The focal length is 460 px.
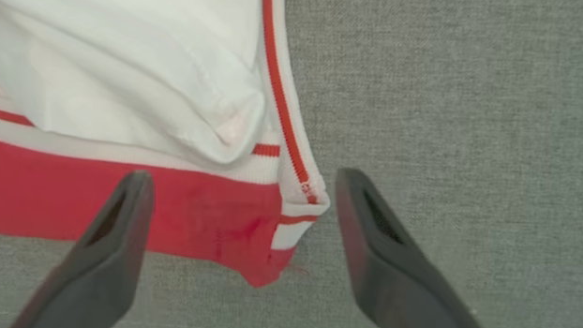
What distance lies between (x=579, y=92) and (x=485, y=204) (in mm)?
49

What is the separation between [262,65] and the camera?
6.06 inches

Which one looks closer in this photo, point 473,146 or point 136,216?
point 136,216

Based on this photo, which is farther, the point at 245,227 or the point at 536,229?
the point at 536,229

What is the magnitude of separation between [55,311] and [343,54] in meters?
0.126

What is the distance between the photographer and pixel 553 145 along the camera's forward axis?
17.2cm

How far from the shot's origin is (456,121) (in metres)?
0.169

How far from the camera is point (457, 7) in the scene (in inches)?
6.44

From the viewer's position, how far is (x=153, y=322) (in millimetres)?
180

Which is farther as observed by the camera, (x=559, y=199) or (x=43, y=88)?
(x=559, y=199)

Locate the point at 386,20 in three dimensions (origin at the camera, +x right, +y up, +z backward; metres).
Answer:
(0.032, 0.049, -0.163)

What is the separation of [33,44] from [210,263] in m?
0.099

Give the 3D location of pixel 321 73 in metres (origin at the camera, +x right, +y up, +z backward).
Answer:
(0.011, 0.032, -0.164)

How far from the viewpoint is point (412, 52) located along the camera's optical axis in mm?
165

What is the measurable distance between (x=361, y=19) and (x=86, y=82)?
9.5 cm

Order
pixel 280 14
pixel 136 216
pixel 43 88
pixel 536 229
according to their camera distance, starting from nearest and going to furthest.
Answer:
pixel 136 216 < pixel 43 88 < pixel 280 14 < pixel 536 229

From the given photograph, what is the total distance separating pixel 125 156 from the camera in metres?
0.153

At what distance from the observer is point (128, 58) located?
12.6cm

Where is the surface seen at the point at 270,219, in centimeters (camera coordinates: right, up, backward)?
(-0.7, -1.7, -14.6)

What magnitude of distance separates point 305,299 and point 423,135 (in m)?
0.074

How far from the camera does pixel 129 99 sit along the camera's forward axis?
0.135 meters

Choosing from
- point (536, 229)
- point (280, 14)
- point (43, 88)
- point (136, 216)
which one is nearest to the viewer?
point (136, 216)

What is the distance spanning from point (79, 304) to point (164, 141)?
0.263 ft
